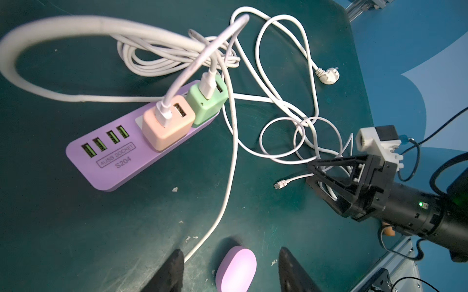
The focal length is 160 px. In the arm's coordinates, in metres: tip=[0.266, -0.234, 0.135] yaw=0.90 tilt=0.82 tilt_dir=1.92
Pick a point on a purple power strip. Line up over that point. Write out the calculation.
Purple power strip: at (101, 166)
Spot straight below the gripper: (181, 222)
Offset right in the picture ≈ -0.080 m
Offset up in the picture ≈ 0.054 m
Picture right, in the arm's axes = (cos(yaw), sin(yaw)) = (cos(0.90), sin(0.90)) = (0.622, 0.783)
Picture up, in the arm's axes = (-sin(yaw), cos(yaw)) = (-0.783, 0.622)
Move = offset right × picture right + offset up × picture up = -0.080 × (0.622, 0.783) + 0.054 × (-0.783, 0.622) = (-0.092, -0.029) m
Target = tip + move = (0.266, -0.234) + (-0.092, -0.029) = (0.174, -0.263) m
Length of the move = √((-0.092)² + (-0.029)²) = 0.096 m
Lined up before the move (within 0.02 m)? 0.096 ≥ 0.02, so no
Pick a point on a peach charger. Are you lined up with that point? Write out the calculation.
Peach charger: at (165, 131)
Spot straight below the gripper: (181, 222)
Offset right in the picture ≈ -0.035 m
Offset up in the picture ≈ 0.077 m
Picture right, in the arm's axes = (cos(yaw), sin(yaw)) = (cos(0.90), sin(0.90)) = (0.622, 0.783)
Picture up, in the arm's axes = (-sin(yaw), cos(yaw)) = (-0.783, 0.622)
Move = offset right × picture right + offset up × picture up = -0.035 × (0.622, 0.783) + 0.077 × (-0.783, 0.622) = (-0.082, 0.020) m
Target = tip + move = (0.266, -0.234) + (-0.082, 0.020) = (0.184, -0.214) m
Length of the move = √((-0.082)² + 0.020²) = 0.084 m
Lined up (within 0.02 m)? 0.084 ≥ 0.02, so no
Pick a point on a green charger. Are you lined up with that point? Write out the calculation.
Green charger: at (206, 104)
Spot straight below the gripper: (181, 222)
Offset right in the picture ≈ -0.001 m
Offset up in the picture ≈ 0.108 m
Picture right, in the arm's axes = (cos(yaw), sin(yaw)) = (cos(0.90), sin(0.90)) = (0.622, 0.783)
Picture up, in the arm's axes = (-sin(yaw), cos(yaw)) = (-0.783, 0.622)
Move = offset right × picture right + offset up × picture up = -0.001 × (0.622, 0.783) + 0.108 × (-0.783, 0.622) = (-0.085, 0.066) m
Target = tip + move = (0.266, -0.234) + (-0.085, 0.066) = (0.181, -0.168) m
Length of the move = √((-0.085)² + 0.066²) = 0.108 m
Lined up (within 0.02 m)? 0.108 ≥ 0.02, so no
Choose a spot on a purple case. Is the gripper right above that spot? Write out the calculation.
Purple case: at (237, 270)
Spot straight below the gripper: (181, 222)
Offset right in the picture ≈ 0.066 m
Offset up in the picture ≈ -0.056 m
Picture right, in the arm's axes = (cos(yaw), sin(yaw)) = (cos(0.90), sin(0.90)) = (0.622, 0.783)
Picture up, in the arm's axes = (-sin(yaw), cos(yaw)) = (-0.783, 0.622)
Move = offset right × picture right + offset up × picture up = 0.066 × (0.622, 0.783) + (-0.056) × (-0.783, 0.622) = (0.085, 0.017) m
Target = tip + move = (0.266, -0.234) + (0.085, 0.017) = (0.351, -0.217) m
Length of the move = √(0.085² + 0.017²) = 0.087 m
Lined up (within 0.02 m)? 0.087 ≥ 0.02, so no
